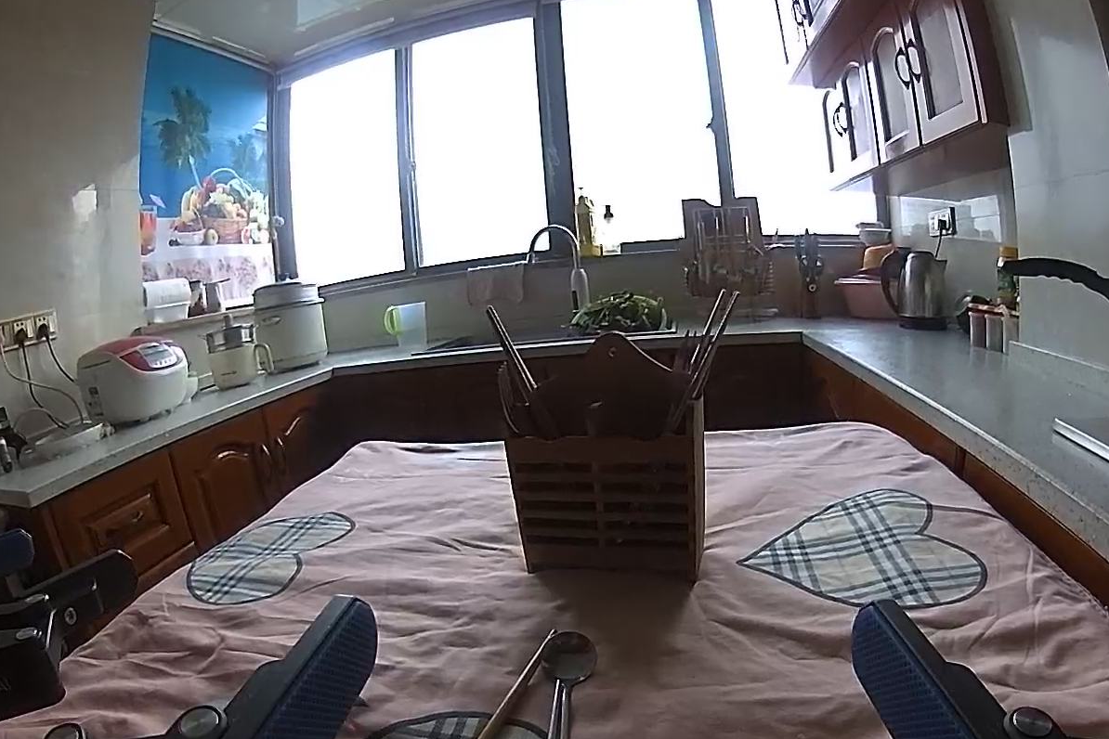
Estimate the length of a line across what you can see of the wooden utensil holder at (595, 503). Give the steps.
Real size ~ 15.1 cm
Edges: (518, 522), (704, 489)
Apparent size = sqrt((704 - 518)**2 + (522 - 489)**2) = 189 px
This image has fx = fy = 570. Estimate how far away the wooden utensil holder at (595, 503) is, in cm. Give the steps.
Depth = focal length * real size / apparent size = 570 * 15.1 / 189 = 45.5 cm
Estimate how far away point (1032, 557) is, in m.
0.364
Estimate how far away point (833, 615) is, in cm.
35.4
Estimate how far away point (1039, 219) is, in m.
0.739
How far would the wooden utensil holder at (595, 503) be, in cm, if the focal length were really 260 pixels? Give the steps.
Depth = focal length * real size / apparent size = 260 * 15.1 / 189 = 20.8 cm
